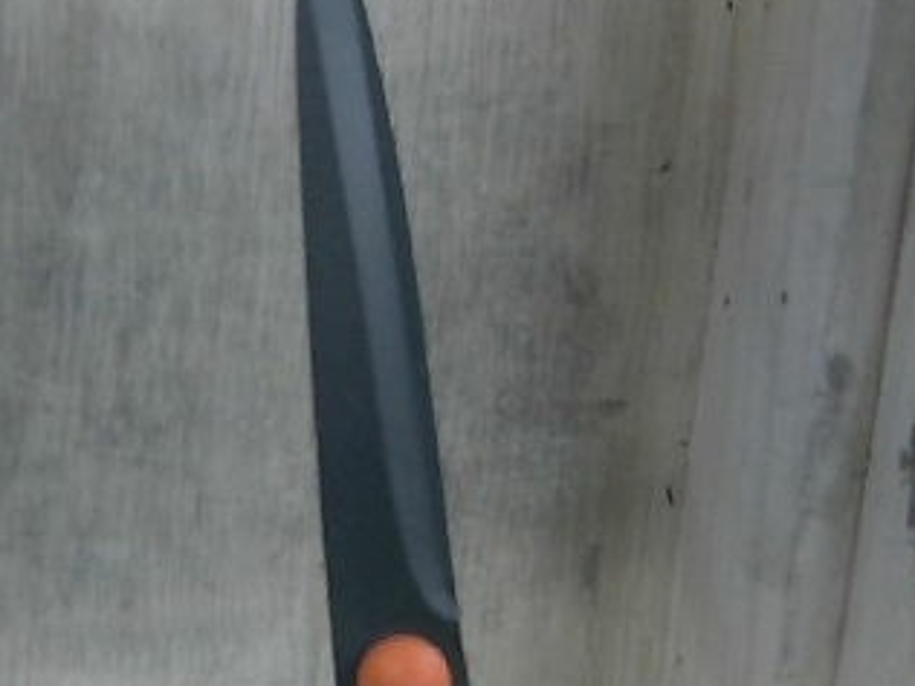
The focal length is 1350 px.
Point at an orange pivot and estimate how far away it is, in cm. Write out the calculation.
Position in the image: (406, 684)
Edge pixels: (357, 683), (453, 683)
Apparent size = 453 - 357 = 96 px
Actual size ≈ 1.0 cm
Depth = focal length × actual size / apparent size = 1350 × 1.0 / 96 = 14.1 cm
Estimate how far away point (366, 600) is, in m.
0.143
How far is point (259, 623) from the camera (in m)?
0.229
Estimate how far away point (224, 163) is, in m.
0.215
